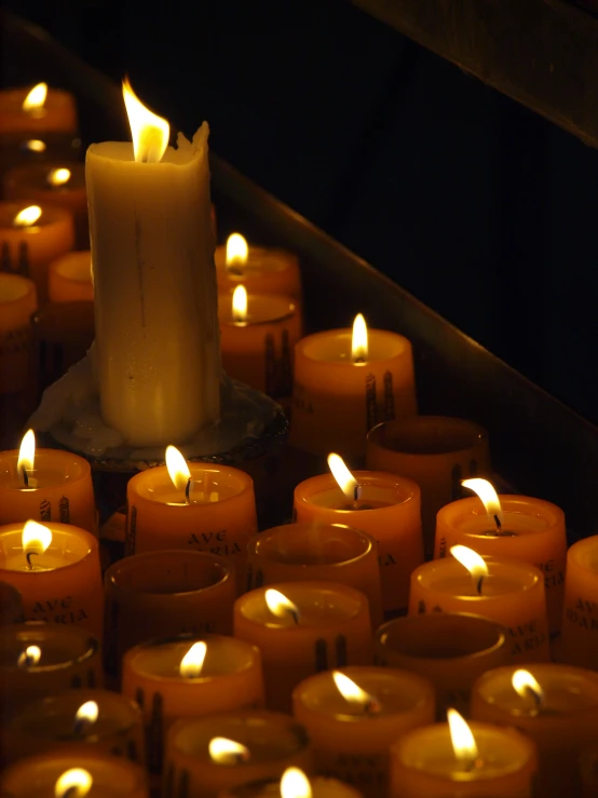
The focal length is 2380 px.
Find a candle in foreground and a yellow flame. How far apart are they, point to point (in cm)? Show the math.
Candle in foreground: at (154, 281), depth ≈ 111.9 cm
Yellow flame: at (145, 129), depth ≈ 112.1 cm
Difference across the image ≈ 7.2 cm
Depth difference = 112.1 − 111.9 = 0.2 cm
Distance = √(difference across the image² + depth difference²) = √(7.2² + 0.2²) = 7.2 cm
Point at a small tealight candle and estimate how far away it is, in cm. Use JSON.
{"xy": [372, 517], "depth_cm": 104.7}
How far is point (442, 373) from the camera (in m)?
1.242
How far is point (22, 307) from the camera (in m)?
1.271
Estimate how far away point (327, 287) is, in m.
1.360
